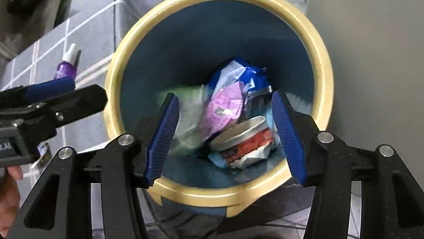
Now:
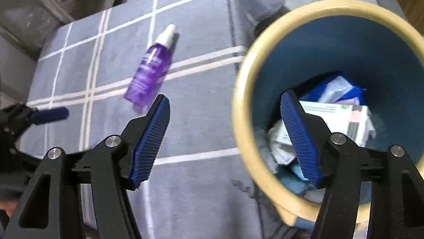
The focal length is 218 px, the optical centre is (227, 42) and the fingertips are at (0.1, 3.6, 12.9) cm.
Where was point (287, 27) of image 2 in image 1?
[146, 26]
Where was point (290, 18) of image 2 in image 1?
[148, 17]
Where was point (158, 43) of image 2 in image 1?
[64, 61]
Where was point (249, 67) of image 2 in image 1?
[114, 68]
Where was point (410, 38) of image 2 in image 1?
[279, 10]
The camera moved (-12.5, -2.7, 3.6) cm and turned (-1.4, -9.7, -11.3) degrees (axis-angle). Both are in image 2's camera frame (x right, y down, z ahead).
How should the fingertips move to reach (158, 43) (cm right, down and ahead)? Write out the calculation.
Match in image 1: (64, 61)
Lens distortion: too large to triangulate
Estimated depth ≈ 29.4 cm
Right of the camera ≈ -9.6 cm
Down from the camera ≈ 0.1 cm
Offset = (right, down, depth) − fingertips = (-9.6, 0.1, 29.4) − (0.1, 3.6, 12.9) = (-9.7, -3.5, 16.5) cm
Between the fingers? no
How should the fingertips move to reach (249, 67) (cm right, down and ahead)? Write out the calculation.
Match in image 1: (114, 68)
Lens distortion: too large to triangulate
Estimated depth ≈ 23.2 cm
Right of the camera = (x − centre x) × depth / focal length = (249 − 227) × 23.2 / 218 = 2.3 cm
Down from the camera = (y − centre y) × depth / focal length = (67 − 42) × 23.2 / 218 = 2.7 cm
Offset = (right, down, depth) − fingertips = (2.3, 2.7, 23.2) − (0.1, 3.6, 12.9) = (2.2, -0.9, 10.3) cm
Between the fingers? no
